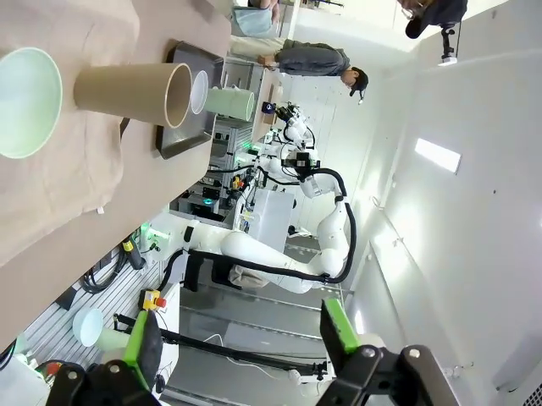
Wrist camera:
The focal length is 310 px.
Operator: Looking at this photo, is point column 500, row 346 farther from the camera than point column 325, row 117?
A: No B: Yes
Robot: A
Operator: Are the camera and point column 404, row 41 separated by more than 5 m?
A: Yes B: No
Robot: B
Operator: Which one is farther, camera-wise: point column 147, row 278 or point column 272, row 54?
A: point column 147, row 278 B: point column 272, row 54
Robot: B
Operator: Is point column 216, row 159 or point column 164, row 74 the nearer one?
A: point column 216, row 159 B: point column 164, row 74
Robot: B
